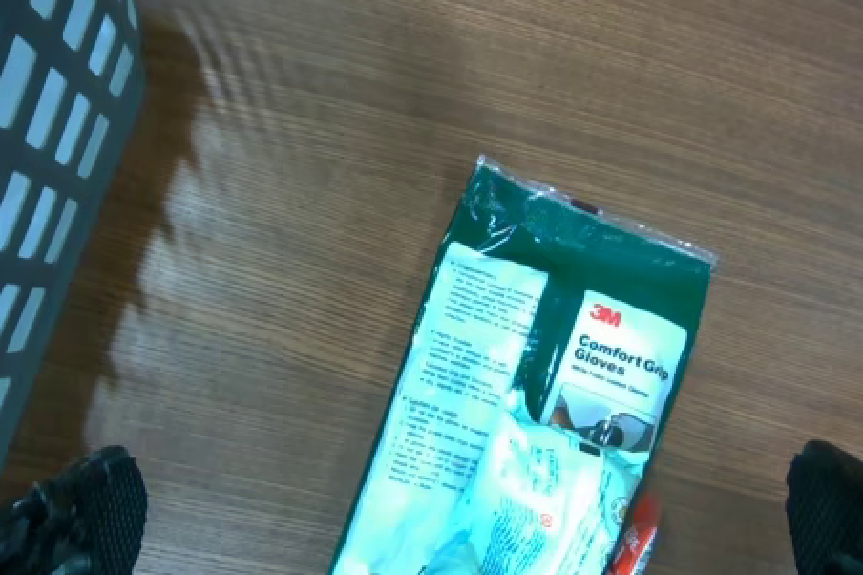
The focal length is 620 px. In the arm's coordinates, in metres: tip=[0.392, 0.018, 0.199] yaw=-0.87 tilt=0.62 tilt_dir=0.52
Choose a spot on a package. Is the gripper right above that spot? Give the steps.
Package: at (556, 323)
Where the gripper would land: (412, 395)
Error right in the picture ~ 0.069 m
Error up in the picture ~ 0.034 m
Picture right, in the arm's axes = (cos(yaw), sin(yaw)) = (cos(-0.87), sin(-0.87)) = (0.645, -0.764)
Picture up, in the arm's axes = (-sin(yaw), cos(yaw)) = (0.764, 0.645)
Move = error right * picture right + error up * picture up = 0.069 * (0.645, -0.764) + 0.034 * (0.764, 0.645) = (0.070, -0.031) m
New position = tip + move = (0.392, 0.018) + (0.070, -0.031) = (0.462, -0.013) m
Distance to move = sqrt(0.070**2 + (-0.031)**2) = 0.077 m
Lined up (within 0.02 m)? 0.077 >= 0.02, so no
